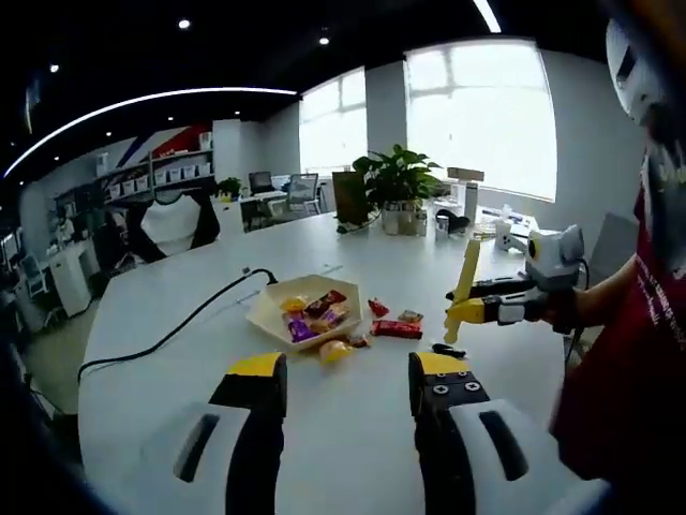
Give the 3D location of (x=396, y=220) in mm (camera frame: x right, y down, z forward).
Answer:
(181, -133, 866)

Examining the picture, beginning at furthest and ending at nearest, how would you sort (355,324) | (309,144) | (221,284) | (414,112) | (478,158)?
(309,144), (414,112), (478,158), (221,284), (355,324)

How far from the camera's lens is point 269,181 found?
3.097m

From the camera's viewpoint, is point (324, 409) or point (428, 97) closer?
point (324, 409)

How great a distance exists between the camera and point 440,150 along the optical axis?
7.247 ft

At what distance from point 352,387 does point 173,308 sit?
17.56 inches

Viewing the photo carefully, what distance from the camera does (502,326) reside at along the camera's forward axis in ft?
1.084

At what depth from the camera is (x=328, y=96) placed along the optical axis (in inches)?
120.90

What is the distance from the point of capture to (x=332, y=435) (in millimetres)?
188

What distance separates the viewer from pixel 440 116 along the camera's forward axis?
6.734 ft

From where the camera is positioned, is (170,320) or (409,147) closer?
(170,320)

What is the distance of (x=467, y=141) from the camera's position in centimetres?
195.2

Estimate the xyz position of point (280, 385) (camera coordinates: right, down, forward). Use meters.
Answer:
(-0.030, 0.057, 0.083)

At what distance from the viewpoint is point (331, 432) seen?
191 millimetres

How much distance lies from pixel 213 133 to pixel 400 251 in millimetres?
4955

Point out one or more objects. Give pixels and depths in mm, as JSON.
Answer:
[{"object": "white bench", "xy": [354, 429], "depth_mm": 194}]

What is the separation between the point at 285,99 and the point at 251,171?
180.8 centimetres

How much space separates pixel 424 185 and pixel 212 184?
4498 mm
